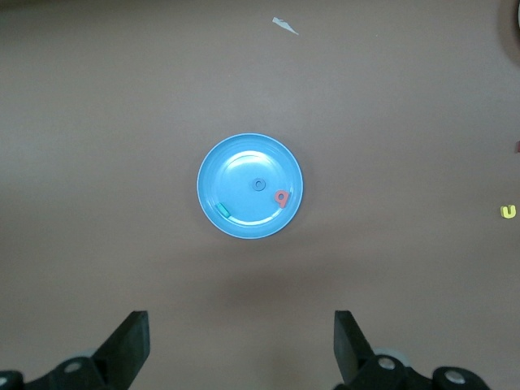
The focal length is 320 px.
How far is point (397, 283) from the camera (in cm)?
62.1
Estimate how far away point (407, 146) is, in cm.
59.5
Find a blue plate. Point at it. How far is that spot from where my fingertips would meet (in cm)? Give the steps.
Where the fingertips would meet: at (242, 317), depth ≈ 16.4 cm
Blue plate: at (249, 180), depth ≈ 60.2 cm
Ahead = object depth − fingertip depth = 60.2 − 16.4 = 43.8 cm
Right of the fingertips ≈ -1.4 cm
Down from the fingertips ≈ -9.6 cm
Distance = √(ahead² + right² + down²) = √(43.8² + (-1.4)² + (-9.6)²) = 44.9 cm
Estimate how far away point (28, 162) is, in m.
0.613
